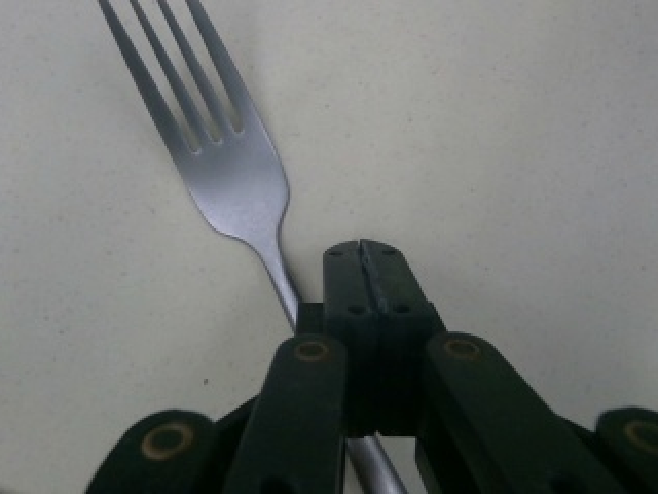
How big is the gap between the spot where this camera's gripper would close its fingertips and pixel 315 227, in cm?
1.7

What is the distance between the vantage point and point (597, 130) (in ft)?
0.400

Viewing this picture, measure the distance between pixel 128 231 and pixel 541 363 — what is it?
11.3 centimetres

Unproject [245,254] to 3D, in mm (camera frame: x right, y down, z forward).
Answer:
(-22, 2, 115)

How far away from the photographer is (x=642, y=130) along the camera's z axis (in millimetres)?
122

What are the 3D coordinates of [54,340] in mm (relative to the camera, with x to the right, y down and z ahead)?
(-70, 24, 112)

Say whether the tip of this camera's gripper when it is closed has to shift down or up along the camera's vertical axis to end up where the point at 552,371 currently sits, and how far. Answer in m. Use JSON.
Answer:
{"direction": "down", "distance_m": 0.025}

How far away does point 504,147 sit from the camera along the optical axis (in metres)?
0.121

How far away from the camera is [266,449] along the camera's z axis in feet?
0.154

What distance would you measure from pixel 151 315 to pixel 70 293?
0.021 meters

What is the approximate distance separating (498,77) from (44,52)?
122mm

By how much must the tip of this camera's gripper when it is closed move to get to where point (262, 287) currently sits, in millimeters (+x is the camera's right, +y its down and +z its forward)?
(-25, 3, 1)

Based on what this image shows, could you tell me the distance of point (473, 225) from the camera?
0.119 metres

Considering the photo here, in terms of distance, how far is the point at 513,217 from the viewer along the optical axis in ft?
0.391

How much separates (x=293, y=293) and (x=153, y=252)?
3.8cm

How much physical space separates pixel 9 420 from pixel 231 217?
0.247ft

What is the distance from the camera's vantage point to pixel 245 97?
0.380ft

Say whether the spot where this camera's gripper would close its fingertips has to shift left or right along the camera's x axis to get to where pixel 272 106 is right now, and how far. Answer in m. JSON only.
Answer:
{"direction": "left", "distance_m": 0.023}

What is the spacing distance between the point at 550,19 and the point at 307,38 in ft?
0.221

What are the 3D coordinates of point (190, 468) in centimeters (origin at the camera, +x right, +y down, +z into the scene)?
(-1.4, 2.3, 4.5)

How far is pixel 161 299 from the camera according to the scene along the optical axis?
0.372 feet

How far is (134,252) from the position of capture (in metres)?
0.114
